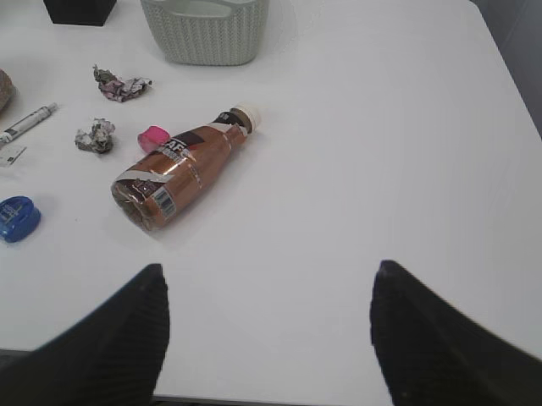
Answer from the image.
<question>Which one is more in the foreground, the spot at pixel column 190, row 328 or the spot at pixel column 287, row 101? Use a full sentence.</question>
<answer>Between the spot at pixel column 190, row 328 and the spot at pixel column 287, row 101, the lens is nearest to the spot at pixel column 190, row 328.</answer>
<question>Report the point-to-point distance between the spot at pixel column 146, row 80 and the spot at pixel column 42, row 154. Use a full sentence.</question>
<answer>The distance from the spot at pixel column 146, row 80 to the spot at pixel column 42, row 154 is 14.1 centimetres.</answer>
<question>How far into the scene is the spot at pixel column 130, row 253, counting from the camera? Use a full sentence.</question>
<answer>From the viewpoint of this photo, the spot at pixel column 130, row 253 is 37.3 centimetres away.</answer>
